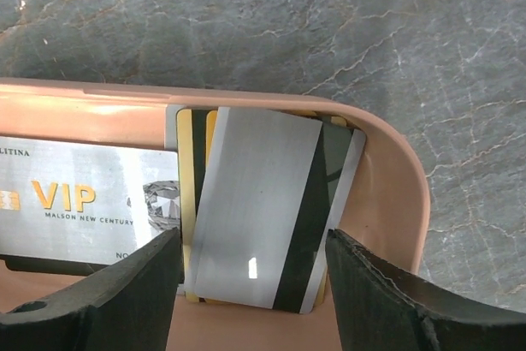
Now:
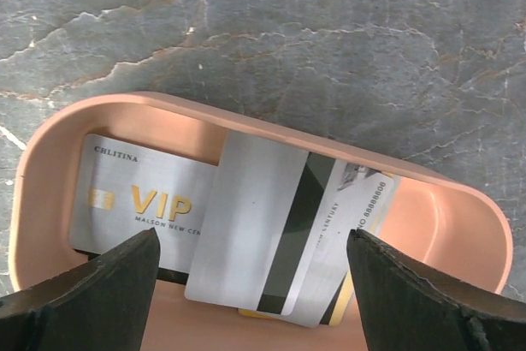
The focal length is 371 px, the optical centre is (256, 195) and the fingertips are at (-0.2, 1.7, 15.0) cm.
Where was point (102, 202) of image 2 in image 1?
[9, 203]
